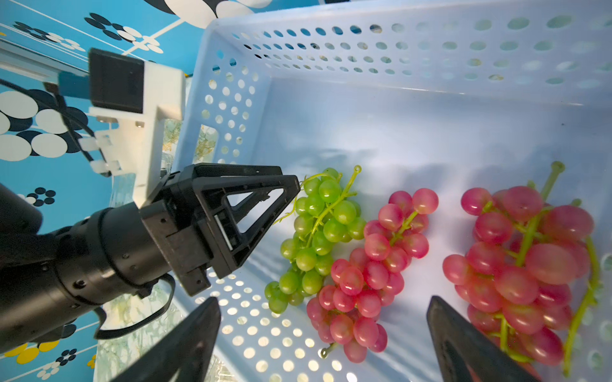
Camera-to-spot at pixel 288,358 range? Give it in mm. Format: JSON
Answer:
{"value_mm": 174}
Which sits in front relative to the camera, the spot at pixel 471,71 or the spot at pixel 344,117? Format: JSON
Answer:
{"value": "spot at pixel 471,71"}
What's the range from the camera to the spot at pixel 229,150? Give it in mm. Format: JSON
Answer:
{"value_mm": 263}
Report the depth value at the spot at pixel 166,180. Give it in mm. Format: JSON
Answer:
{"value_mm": 162}
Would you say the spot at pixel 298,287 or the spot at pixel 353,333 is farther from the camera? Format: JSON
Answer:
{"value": "spot at pixel 298,287"}
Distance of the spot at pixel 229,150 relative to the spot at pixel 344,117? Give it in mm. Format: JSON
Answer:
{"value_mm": 147}
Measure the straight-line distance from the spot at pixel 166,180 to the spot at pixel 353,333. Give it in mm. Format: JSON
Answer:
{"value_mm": 179}
